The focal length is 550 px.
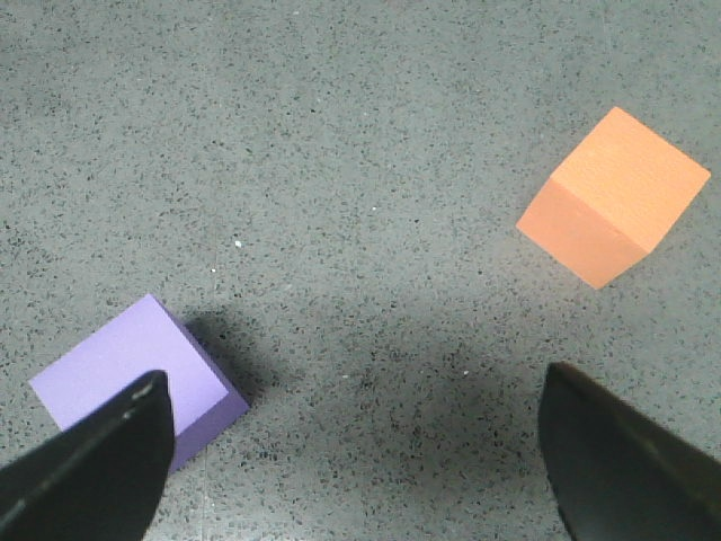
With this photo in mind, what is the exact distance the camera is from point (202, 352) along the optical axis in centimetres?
27.4

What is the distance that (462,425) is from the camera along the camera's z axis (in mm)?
295

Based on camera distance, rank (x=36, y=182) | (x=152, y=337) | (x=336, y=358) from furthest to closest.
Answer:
(x=36, y=182) → (x=336, y=358) → (x=152, y=337)

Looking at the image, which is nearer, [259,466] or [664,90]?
[259,466]

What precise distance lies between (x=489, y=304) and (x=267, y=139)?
0.560ft

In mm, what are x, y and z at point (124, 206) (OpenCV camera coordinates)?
(-138, -30, 332)

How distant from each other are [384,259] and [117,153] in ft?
0.581

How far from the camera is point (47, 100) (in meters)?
0.356

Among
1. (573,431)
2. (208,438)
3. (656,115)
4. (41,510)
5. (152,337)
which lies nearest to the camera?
(41,510)

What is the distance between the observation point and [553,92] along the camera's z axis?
0.373m

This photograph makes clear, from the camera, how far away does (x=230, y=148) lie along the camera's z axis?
13.72 inches

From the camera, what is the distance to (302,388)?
29.9 centimetres

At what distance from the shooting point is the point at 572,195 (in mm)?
279

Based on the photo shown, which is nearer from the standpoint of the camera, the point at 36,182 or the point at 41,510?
the point at 41,510

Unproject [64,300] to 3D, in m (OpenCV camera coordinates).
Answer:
(-0.162, 0.024, 0.310)

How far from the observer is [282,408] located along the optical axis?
0.295 metres

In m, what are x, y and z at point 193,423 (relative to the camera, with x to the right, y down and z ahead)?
(-0.069, 0.070, 0.235)

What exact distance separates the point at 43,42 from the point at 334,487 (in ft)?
1.107

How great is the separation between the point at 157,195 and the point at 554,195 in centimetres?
22.7

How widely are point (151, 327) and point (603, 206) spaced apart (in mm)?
222

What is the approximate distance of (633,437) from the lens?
0.085 meters

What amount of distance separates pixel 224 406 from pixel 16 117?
23.9 cm
